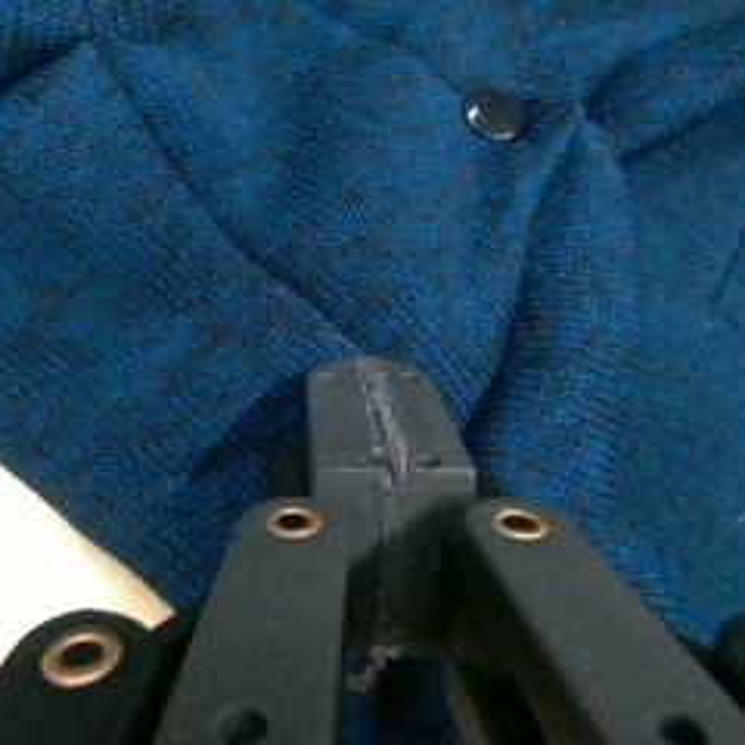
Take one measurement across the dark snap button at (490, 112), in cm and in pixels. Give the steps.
Actual span ≈ 1.3 cm
Edge pixels: (464, 99), (522, 128)
Span in pixels = √((522 − 464)² + (128 − 99)²) = 65 px
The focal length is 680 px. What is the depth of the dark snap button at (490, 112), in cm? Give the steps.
Distance from the camera = focal length × actual span ÷ span in pixels = 680 × 1.3 ÷ 65 = 13.6 cm
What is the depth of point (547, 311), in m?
0.103
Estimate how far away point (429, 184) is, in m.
0.128
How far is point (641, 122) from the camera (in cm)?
14.2
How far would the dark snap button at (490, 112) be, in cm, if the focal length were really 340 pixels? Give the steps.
Distance from the camera = focal length × actual span ÷ span in pixels = 340 × 1.3 ÷ 65 = 6.8 cm
